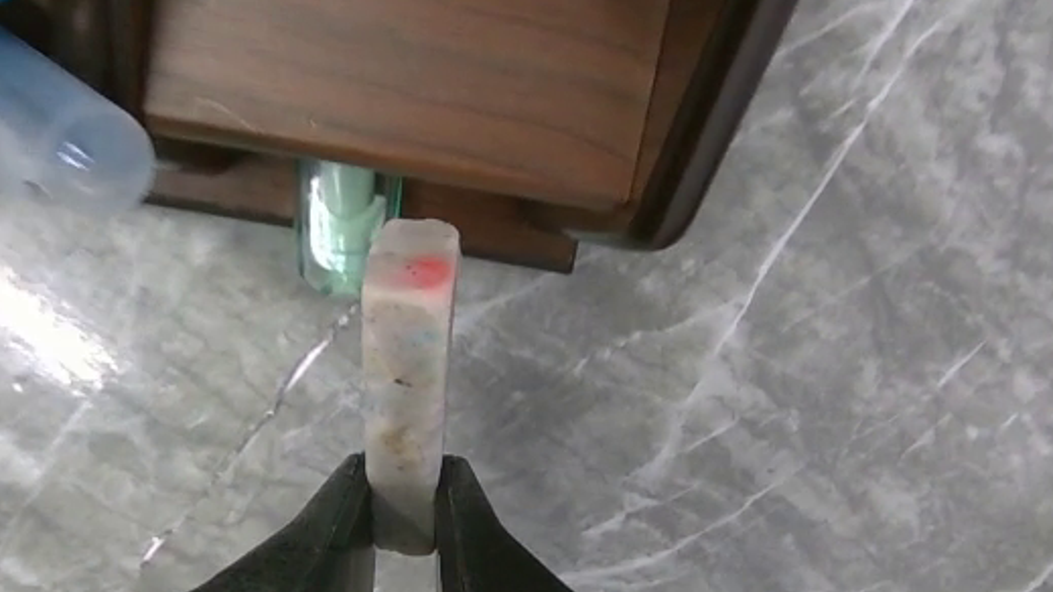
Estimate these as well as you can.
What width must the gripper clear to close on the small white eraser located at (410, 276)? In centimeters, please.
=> approx. 1.3 cm
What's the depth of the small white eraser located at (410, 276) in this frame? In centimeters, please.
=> approx. 11.0 cm
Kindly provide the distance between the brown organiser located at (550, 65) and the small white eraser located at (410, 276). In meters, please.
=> approx. 0.035 m
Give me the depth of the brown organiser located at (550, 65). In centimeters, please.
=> approx. 10.9 cm
